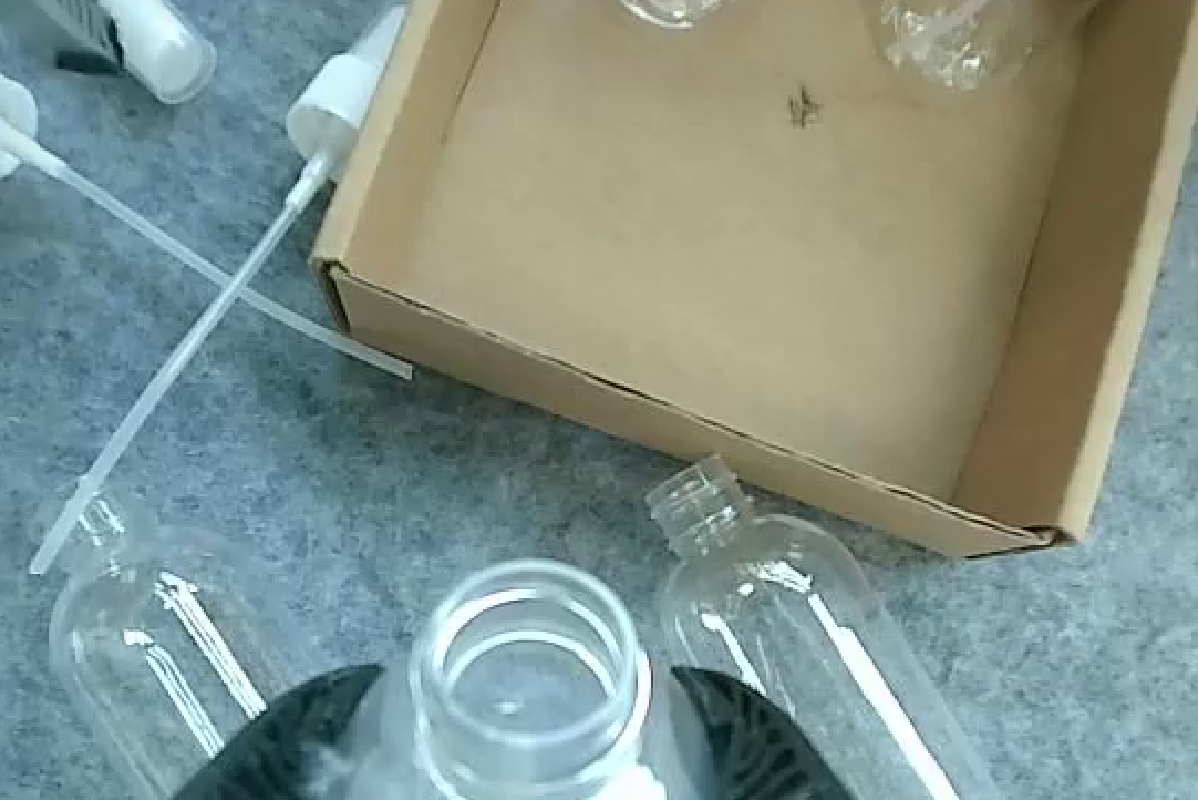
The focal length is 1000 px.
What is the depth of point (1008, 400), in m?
0.22
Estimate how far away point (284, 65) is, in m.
0.23
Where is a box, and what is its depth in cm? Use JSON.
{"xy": [716, 216], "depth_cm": 23.6}
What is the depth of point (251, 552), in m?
0.22
